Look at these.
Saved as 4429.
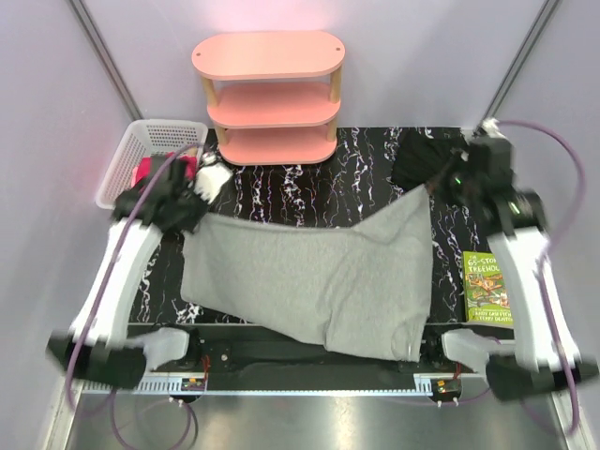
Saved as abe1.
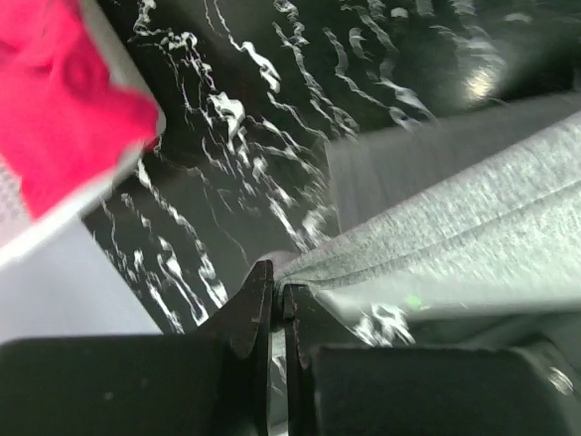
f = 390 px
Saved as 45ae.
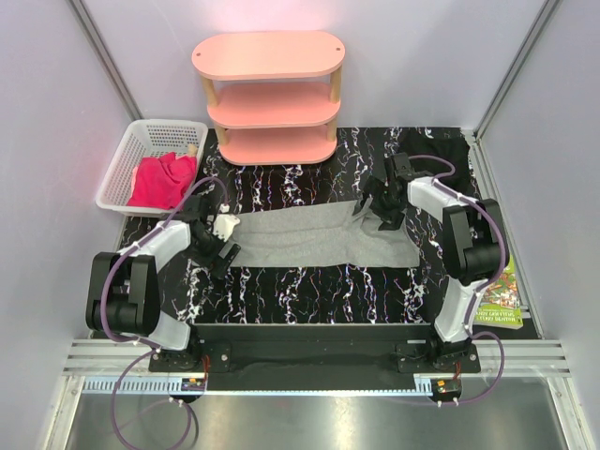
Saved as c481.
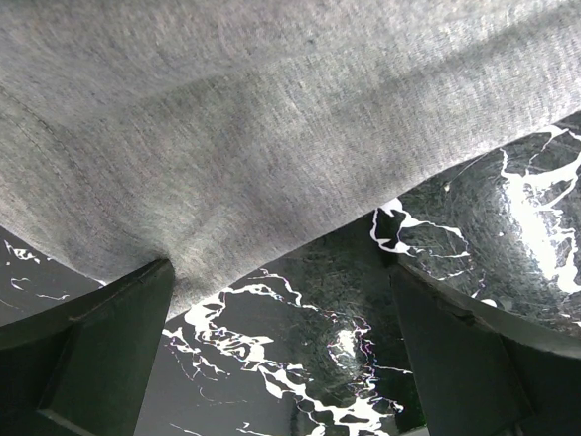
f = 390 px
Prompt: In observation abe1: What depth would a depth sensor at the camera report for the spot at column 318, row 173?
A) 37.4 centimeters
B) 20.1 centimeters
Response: A)

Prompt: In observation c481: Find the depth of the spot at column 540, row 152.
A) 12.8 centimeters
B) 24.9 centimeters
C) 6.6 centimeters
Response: A)

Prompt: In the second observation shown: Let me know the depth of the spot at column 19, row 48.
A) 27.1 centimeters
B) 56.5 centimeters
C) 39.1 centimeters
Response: A)

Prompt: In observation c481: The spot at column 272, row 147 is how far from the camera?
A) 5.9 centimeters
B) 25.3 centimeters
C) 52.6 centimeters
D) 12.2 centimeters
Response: D)

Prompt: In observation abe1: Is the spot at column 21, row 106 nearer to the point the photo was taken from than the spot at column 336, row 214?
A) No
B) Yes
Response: B)

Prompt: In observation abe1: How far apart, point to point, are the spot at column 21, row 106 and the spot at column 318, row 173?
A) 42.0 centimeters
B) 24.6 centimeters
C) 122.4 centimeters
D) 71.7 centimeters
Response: B)

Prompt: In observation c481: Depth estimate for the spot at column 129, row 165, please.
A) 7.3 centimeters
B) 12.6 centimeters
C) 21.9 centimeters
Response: B)

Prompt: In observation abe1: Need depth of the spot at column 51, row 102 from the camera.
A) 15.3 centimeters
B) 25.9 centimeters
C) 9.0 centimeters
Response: B)

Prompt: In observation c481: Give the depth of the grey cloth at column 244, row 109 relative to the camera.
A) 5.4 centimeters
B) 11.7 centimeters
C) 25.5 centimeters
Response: B)

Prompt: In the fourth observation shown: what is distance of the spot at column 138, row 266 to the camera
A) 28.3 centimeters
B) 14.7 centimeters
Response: B)

